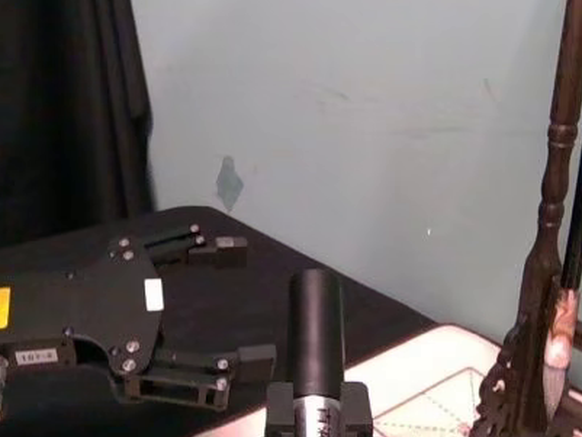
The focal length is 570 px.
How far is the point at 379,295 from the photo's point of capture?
547 millimetres

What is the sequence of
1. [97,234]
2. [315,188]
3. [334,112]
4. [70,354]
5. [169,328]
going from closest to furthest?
1. [70,354]
2. [169,328]
3. [334,112]
4. [315,188]
5. [97,234]

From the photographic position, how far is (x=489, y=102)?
0.423m

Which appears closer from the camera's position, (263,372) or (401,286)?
(263,372)

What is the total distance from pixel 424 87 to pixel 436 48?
0.033 m

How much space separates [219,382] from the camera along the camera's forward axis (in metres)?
0.258

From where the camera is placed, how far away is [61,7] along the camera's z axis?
0.793 metres

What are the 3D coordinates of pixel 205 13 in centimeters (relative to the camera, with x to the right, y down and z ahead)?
(-10.5, -25.2, 70.1)

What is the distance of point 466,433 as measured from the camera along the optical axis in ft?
1.215

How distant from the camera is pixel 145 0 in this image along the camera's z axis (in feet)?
2.671

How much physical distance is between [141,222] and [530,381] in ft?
1.826

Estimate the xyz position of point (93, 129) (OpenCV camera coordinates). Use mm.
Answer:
(-284, -128, 821)

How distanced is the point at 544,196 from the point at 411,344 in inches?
8.44

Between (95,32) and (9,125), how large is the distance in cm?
17.7

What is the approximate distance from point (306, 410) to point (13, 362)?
0.167 m

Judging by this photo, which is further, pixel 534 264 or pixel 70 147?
pixel 70 147

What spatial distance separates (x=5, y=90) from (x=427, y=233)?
614 millimetres

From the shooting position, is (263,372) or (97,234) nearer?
(263,372)

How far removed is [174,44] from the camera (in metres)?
0.779

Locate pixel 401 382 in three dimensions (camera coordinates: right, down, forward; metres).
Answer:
(0.082, 0.121, 0.422)

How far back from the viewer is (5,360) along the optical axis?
25.6cm

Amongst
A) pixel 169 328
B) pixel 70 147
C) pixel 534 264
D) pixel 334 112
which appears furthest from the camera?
pixel 70 147

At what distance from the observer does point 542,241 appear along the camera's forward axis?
290 mm
